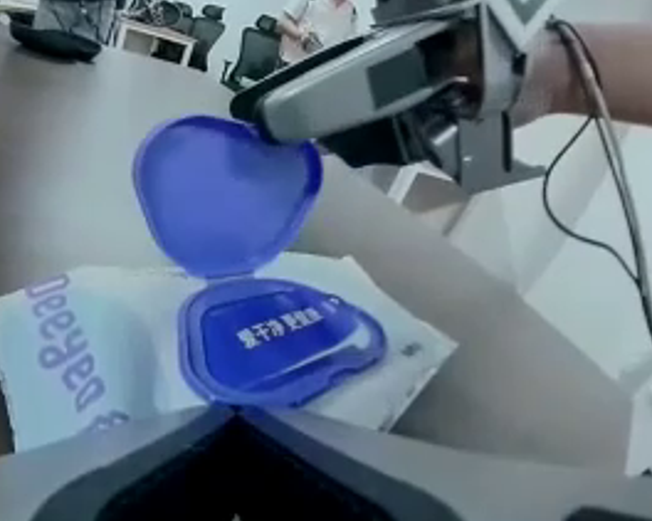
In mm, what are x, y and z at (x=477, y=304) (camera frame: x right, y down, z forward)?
(154, 46, 384)

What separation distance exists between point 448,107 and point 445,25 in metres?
0.045

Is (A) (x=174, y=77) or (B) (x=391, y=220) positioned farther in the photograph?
(A) (x=174, y=77)

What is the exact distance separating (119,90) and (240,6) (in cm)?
426.8

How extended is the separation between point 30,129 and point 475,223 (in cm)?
248.4

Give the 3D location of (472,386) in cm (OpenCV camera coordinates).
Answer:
(10.1, 8.5, 25.5)

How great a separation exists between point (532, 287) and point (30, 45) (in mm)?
2284

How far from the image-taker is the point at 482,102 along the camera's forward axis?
0.591 feet

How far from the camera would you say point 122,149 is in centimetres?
29.7

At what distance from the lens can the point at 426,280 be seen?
37.4 cm

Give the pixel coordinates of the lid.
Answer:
[228, 193]

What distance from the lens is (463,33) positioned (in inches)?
6.79

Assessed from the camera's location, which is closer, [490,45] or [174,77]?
[490,45]

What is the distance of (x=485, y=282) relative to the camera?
18.00 inches

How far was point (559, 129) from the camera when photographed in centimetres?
200.3

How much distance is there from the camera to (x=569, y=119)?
1958mm

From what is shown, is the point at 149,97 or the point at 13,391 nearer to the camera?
the point at 13,391

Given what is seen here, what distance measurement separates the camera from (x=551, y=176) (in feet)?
6.789
